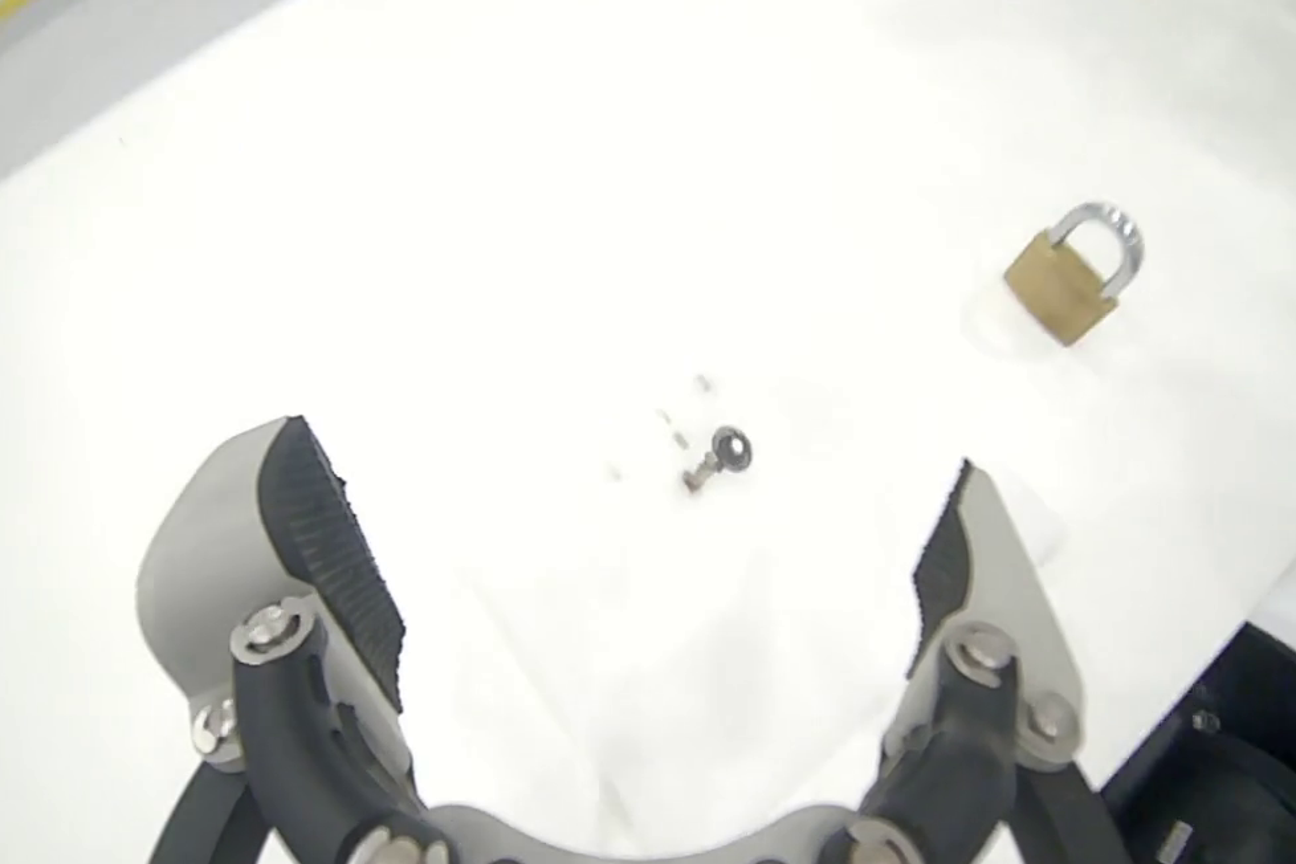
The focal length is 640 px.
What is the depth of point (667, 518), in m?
0.266
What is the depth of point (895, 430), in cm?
27.3
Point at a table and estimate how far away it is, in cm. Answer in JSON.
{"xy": [452, 139], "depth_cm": 34.1}
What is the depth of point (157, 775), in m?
0.248
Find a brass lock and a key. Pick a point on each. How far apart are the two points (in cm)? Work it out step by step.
Brass lock: pixel (1064, 282), depth: about 26.7 cm
Key: pixel (728, 452), depth: about 27.2 cm
Difference in the image plane: about 16.2 cm
Depth difference = 27.2 - 26.7 = 0.5 cm
Straight-line distance = sqrt(difference in the image plane^2 + depth difference^2) = sqrt(16.2^2 + 0.5^2) = 16.2 cm
